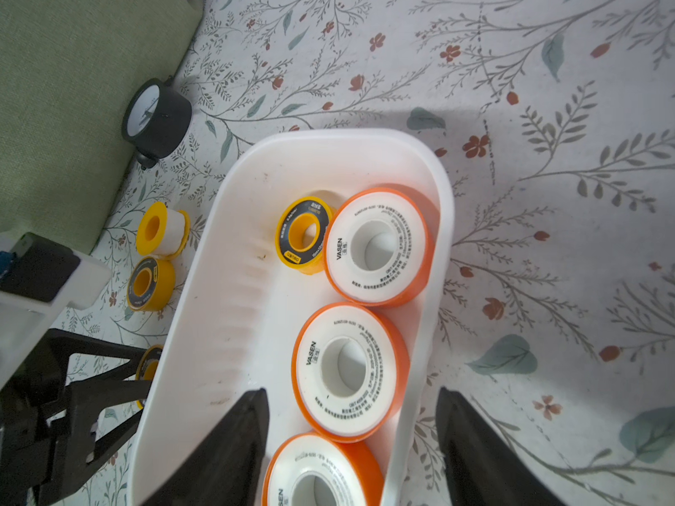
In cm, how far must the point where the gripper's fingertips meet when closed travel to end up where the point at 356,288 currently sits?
8.8

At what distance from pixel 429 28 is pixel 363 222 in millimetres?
171

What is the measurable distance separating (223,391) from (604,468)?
23.2cm

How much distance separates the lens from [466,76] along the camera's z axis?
0.665ft

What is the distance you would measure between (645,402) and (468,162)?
14.6cm

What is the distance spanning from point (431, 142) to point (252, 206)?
0.14 metres

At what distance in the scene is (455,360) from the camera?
165 millimetres

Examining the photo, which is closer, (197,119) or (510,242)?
(510,242)

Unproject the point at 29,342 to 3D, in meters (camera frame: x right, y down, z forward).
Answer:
(-0.182, 0.050, 0.178)

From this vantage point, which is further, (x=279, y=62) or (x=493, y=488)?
(x=279, y=62)

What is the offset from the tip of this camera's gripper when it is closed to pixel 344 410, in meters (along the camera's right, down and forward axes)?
(-0.001, 0.036, 0.071)

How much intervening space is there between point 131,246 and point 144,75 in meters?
0.22

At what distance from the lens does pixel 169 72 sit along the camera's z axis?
42.4cm

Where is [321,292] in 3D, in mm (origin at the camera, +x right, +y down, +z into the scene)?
(-12, 28, 220)

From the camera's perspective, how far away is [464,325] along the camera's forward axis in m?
0.17

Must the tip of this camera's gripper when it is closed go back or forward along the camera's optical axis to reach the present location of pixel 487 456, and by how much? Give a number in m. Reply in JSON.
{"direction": "back", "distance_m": 0.029}

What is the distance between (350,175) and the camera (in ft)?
0.65

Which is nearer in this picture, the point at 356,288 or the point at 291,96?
the point at 356,288

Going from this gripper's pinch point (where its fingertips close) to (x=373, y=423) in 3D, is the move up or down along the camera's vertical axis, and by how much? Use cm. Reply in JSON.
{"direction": "down", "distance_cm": 3.8}

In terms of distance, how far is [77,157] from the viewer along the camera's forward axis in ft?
1.23

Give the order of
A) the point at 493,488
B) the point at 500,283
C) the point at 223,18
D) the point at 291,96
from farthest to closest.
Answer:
the point at 223,18 > the point at 291,96 > the point at 500,283 > the point at 493,488

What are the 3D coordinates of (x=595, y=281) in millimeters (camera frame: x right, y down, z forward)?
(133, 14, 140)

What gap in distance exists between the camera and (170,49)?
1.353 feet

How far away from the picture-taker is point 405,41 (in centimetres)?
23.9

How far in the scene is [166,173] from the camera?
0.39 meters

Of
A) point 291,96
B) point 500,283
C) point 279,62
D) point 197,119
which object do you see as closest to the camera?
point 500,283

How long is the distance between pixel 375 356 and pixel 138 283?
0.29 meters
